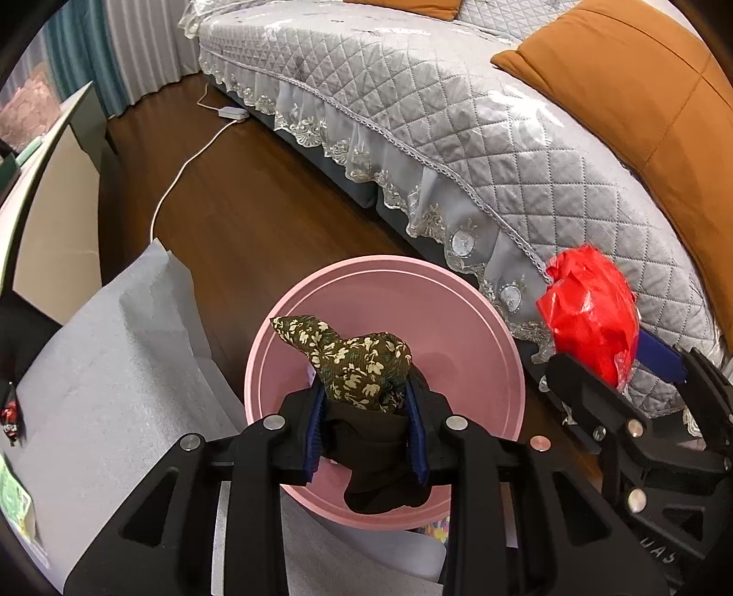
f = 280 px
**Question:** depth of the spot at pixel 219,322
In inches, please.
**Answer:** Somewhere near 19.7 in.

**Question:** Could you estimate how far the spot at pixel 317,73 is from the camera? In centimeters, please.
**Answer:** 38.3 cm.

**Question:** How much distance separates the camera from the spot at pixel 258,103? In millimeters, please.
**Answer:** 593 mm.

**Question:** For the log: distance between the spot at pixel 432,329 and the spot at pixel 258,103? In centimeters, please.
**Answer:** They're about 73.0 cm apart.

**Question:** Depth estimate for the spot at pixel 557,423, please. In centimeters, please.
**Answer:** Close to 46.5 cm.

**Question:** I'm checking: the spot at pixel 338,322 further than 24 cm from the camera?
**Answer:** yes

